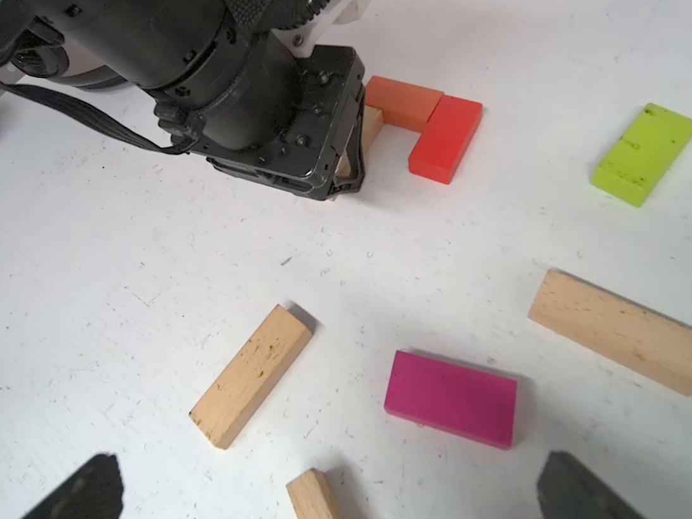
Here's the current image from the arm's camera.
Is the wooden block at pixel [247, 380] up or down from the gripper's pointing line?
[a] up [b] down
b
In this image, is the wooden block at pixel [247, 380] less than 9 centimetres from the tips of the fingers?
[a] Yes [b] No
b
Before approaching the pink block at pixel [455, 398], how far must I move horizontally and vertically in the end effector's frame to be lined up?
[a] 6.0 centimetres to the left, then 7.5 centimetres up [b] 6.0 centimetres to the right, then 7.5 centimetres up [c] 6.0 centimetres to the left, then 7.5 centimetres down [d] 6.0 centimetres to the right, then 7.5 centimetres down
d
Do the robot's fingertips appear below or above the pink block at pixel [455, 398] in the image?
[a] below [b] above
a
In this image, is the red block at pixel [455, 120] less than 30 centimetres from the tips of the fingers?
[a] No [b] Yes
b
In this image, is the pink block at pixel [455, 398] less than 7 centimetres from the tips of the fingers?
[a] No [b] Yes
a
